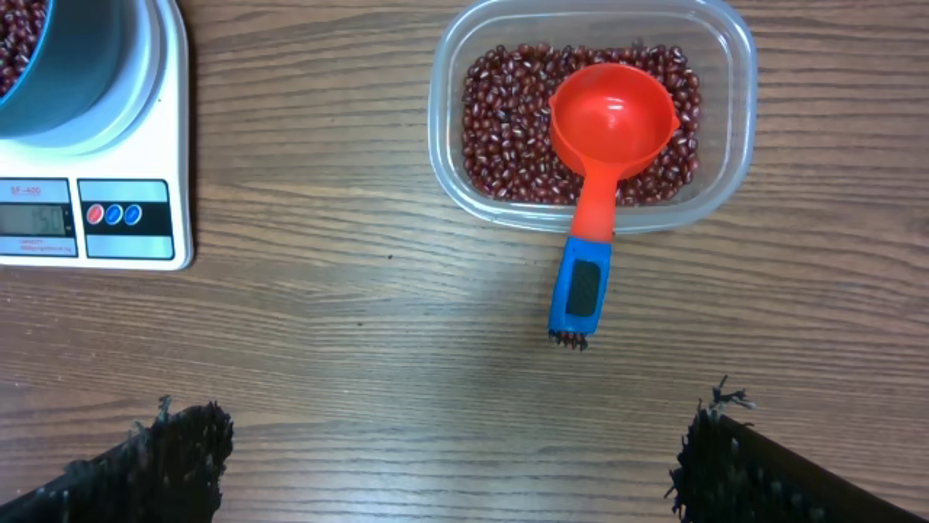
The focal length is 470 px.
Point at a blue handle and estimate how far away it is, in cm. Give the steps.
Location: (578, 295)
Opposite edges: (572, 331), (588, 241)
Apparent size = sqrt((588 - 572)^2 + (331 - 241)^2) = 91 px
Real size: about 4.3 cm
Distance from the camera = focal length * real size / apparent size = 470 * 4.3 / 91 = 22.2 cm
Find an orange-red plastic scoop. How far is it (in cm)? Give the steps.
Location: (614, 121)
Opposite edges: (552, 120), (640, 172)
Apparent size = sqrt((640 - 552)^2 + (172 - 120)^2) = 102 px
Real size: about 5.5 cm
Distance from the camera = focal length * real size / apparent size = 470 * 5.5 / 102 = 25.3 cm
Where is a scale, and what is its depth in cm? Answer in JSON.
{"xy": [95, 186], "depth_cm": 31.9}
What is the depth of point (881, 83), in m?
0.284
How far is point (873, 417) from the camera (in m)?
0.292
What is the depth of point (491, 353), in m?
0.317
